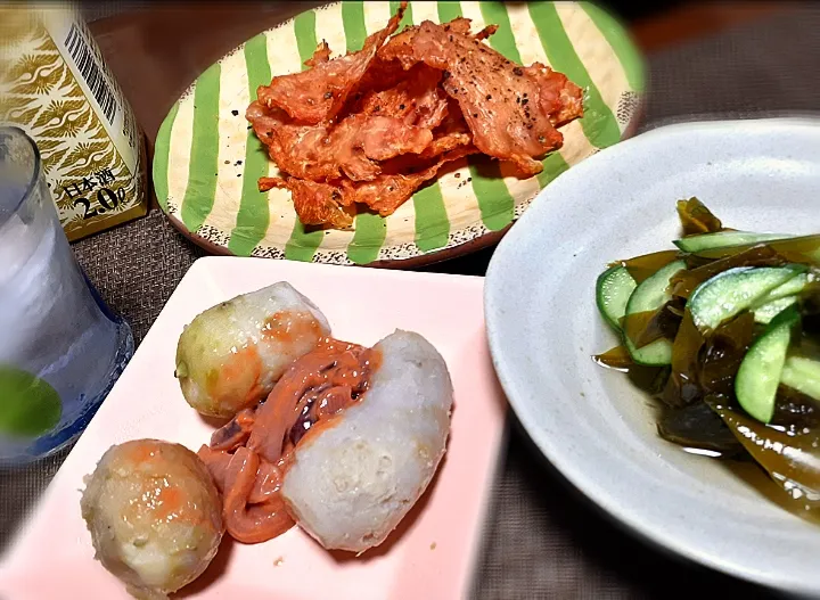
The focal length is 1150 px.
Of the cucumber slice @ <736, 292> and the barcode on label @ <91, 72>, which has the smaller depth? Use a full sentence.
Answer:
Looking at the cucumber slice @ <736, 292> and the barcode on label @ <91, 72>, the camera sits closer to the cucumber slice.
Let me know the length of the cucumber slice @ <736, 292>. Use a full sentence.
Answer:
At its longest, the cucumber slice @ <736, 292> measures roughly 3.3 cm.
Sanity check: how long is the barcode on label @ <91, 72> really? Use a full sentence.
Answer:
The overall length of the barcode on label @ <91, 72> works out to 3.8 cm.
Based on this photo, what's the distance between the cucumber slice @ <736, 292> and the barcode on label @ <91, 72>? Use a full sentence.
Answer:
The distance of the cucumber slice @ <736, 292> from the barcode on label @ <91, 72> is about 23.9 cm.
